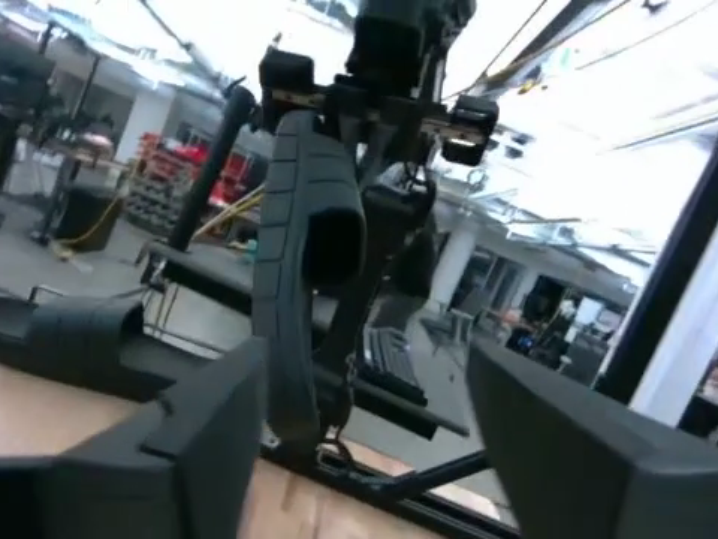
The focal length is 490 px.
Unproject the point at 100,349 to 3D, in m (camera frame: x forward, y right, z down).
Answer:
(0.361, -0.200, 0.062)

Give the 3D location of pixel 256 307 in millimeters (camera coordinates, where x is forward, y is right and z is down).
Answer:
(257, -55, 21)

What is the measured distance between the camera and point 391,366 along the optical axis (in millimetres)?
1091

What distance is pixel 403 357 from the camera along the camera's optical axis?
1262 millimetres

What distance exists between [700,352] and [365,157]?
13.116 ft

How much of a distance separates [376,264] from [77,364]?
0.360m

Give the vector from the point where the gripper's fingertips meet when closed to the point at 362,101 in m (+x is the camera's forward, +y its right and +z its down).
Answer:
(0.249, 0.000, -0.144)

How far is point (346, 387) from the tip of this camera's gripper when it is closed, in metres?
0.553

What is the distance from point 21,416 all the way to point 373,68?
348 mm

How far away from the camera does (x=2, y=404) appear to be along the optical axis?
30.6 centimetres

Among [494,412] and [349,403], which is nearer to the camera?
[494,412]

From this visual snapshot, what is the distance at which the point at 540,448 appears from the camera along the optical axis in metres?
0.078

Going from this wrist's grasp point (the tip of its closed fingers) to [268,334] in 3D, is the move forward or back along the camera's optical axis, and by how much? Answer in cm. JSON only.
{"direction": "forward", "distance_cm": 13.8}

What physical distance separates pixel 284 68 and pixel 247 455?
33.3cm

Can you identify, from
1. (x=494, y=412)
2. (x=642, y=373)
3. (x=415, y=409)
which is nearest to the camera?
(x=494, y=412)

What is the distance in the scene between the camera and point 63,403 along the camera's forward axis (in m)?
0.337

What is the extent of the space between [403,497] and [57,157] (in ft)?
15.858

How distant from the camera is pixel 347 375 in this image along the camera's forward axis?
0.651 m

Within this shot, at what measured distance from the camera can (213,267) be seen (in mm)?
1090

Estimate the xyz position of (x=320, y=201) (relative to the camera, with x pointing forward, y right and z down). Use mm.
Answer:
(290, -23, -41)

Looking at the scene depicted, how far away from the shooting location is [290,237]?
0.896 feet

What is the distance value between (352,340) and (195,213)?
60.1cm

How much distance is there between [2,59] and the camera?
382.0 centimetres

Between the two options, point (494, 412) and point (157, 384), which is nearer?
point (494, 412)

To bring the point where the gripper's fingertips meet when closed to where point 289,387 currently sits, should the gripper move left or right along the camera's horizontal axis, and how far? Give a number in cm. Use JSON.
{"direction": "left", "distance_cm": 3.7}

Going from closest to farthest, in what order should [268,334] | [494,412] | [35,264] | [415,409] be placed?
[494,412] → [268,334] → [415,409] → [35,264]

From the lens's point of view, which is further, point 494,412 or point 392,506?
point 392,506
